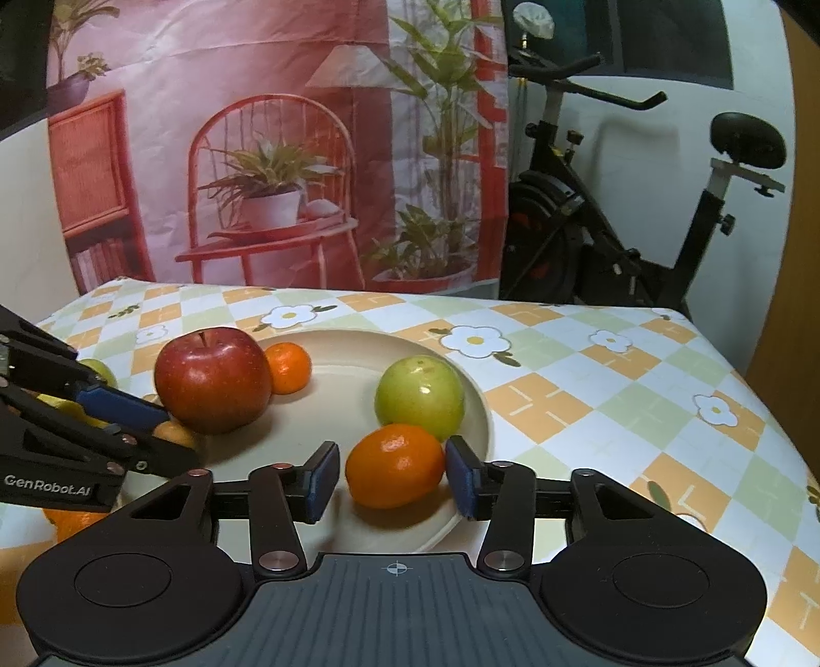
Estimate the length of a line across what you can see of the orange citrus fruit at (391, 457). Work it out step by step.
Real span ≈ 3.0 cm
Edges: (381, 427), (407, 503)
Span in pixels = sqrt((407 - 381)^2 + (503 - 427)^2) = 80 px
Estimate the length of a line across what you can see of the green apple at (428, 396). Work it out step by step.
Real span ≈ 4.2 cm
Edges: (379, 382), (463, 407)
Span in pixels = sqrt((463 - 379)^2 + (407 - 382)^2) = 88 px
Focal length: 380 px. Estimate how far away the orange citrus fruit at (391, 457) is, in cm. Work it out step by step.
Depth = focal length * real span / span in pixels = 380 * 3.0 / 80 = 14.2 cm
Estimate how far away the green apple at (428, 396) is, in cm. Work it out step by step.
Depth = focal length * real span / span in pixels = 380 * 4.2 / 88 = 18.1 cm
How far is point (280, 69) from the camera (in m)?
0.67
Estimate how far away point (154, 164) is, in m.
0.65
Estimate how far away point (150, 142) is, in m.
0.62
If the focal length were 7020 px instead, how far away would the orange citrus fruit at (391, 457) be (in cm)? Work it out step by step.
Depth = focal length * real span / span in pixels = 7020 * 3.0 / 80 = 263.2 cm
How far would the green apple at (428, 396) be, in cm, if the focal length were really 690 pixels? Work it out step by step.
Depth = focal length * real span / span in pixels = 690 * 4.2 / 88 = 32.9 cm
